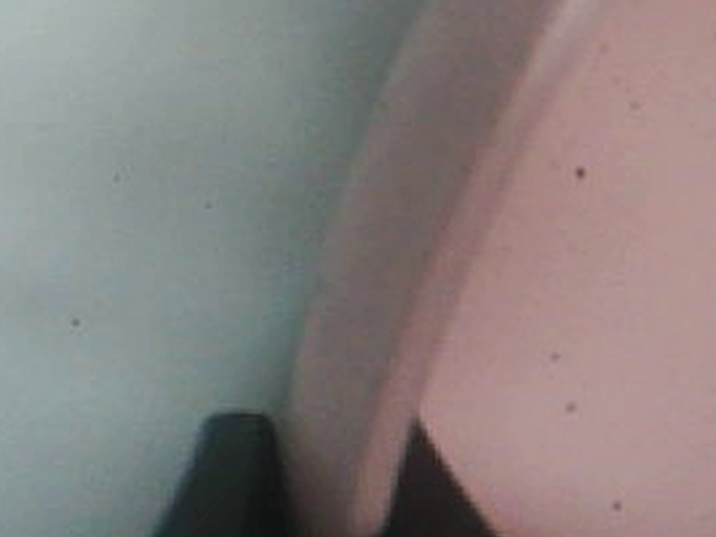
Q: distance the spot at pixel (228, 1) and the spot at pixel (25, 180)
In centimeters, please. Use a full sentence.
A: The actual distance between the spot at pixel (228, 1) and the spot at pixel (25, 180) is close to 4.2 cm.
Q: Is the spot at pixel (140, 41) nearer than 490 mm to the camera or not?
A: yes
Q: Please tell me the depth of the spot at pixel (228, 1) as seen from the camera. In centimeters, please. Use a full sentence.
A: The z-distance from the camera to the spot at pixel (228, 1) is 20.7 cm.
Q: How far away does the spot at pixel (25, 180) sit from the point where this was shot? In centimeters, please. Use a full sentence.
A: The camera is separated from the spot at pixel (25, 180) by 20.0 cm.
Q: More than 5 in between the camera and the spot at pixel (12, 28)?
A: yes
